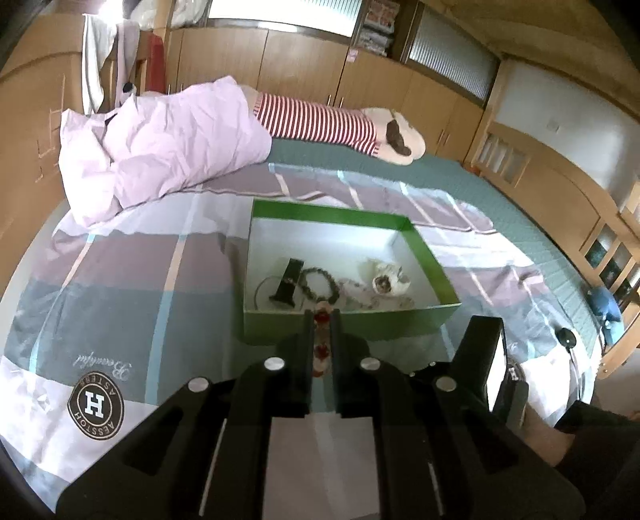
<question>Compute the depth of the crumpled pink duvet at [160, 148] in camera coordinates.</question>
<answer>0.390 m</answer>
<question>Can you tell me which is farther away, the green box at [428, 264] or the black strap at [288, 276]?</question>
<answer>the green box</answer>
<question>Between the pale pouch at [385, 278] and the red-striped pillow at [320, 120], which is further from where the shot was taken?</question>
<answer>the red-striped pillow</answer>
<question>Checking: how far is the checked sheet at [120, 288] from my camera right now?</question>
<answer>0.257 m</answer>
<question>does the spot at pixel [215, 60] sit further than 1.3 m away from the lens
Answer yes or no.</question>
<answer>no</answer>
